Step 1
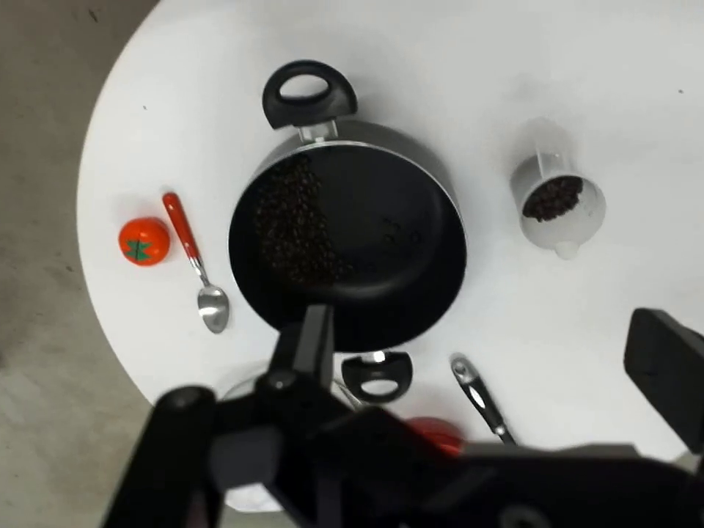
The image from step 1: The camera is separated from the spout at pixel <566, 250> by 57 cm.
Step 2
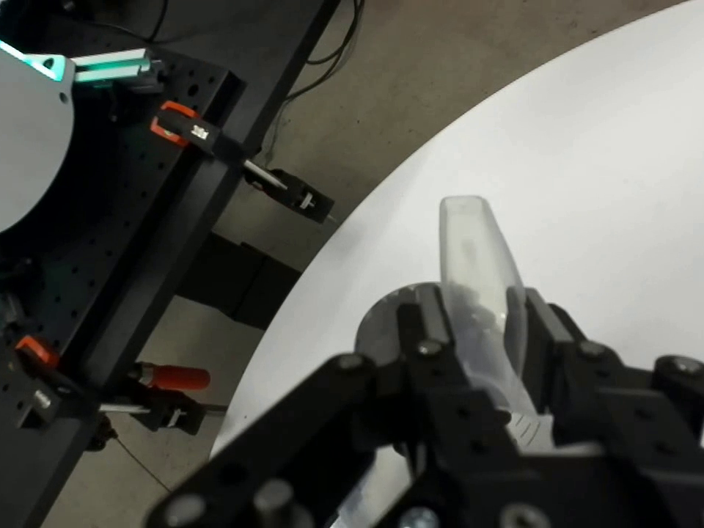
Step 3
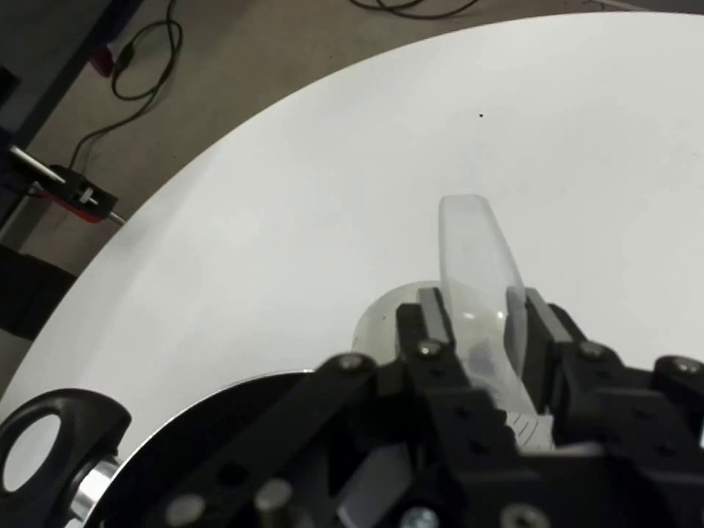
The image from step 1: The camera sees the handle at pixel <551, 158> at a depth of 58 cm.
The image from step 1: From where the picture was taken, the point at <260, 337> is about 76 cm away.
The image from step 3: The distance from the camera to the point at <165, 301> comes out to 45 cm.
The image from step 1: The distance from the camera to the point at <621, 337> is 69 cm.
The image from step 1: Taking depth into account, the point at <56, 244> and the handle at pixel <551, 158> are 154 cm apart.
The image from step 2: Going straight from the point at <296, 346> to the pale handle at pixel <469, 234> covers 27 cm.
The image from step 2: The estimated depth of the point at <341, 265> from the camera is 43 cm.
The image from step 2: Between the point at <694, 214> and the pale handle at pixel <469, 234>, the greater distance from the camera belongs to the point at <694, 214>.
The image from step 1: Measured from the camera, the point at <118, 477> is 217 cm away.
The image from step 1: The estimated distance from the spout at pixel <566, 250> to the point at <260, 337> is 42 cm.
